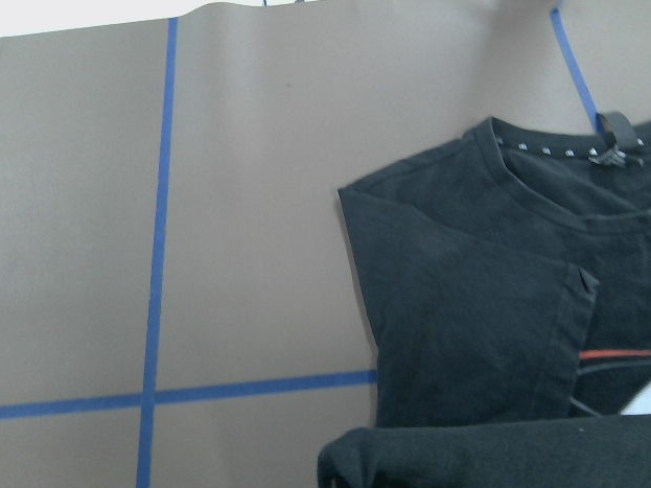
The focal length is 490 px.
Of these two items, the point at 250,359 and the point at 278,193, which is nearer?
the point at 250,359

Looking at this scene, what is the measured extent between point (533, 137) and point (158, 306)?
354 millimetres

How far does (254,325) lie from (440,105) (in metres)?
0.270

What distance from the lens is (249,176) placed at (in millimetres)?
441

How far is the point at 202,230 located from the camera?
0.420 meters

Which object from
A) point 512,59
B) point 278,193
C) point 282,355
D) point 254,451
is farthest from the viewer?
point 512,59

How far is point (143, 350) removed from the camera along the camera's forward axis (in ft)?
1.243

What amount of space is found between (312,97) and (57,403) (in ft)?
1.124

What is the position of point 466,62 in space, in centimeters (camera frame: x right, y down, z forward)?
(14.0, -18.1, 48.2)

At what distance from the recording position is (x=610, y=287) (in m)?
0.370

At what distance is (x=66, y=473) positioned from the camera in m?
0.344

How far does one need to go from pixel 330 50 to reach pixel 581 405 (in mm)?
392

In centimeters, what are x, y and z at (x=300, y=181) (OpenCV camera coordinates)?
(-2.2, -5.6, 43.6)

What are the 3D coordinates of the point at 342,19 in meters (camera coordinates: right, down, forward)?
(0.018, -0.239, 0.517)

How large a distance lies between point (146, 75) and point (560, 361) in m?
0.463

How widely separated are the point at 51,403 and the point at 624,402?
41.5 centimetres

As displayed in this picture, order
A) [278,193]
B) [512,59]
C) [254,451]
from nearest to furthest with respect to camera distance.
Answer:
[254,451]
[278,193]
[512,59]

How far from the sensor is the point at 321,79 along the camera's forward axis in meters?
0.485

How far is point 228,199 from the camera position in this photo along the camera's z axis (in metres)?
0.432

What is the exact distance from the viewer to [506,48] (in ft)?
1.596

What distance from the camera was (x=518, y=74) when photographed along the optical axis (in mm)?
472

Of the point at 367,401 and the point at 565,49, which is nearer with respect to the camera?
the point at 367,401
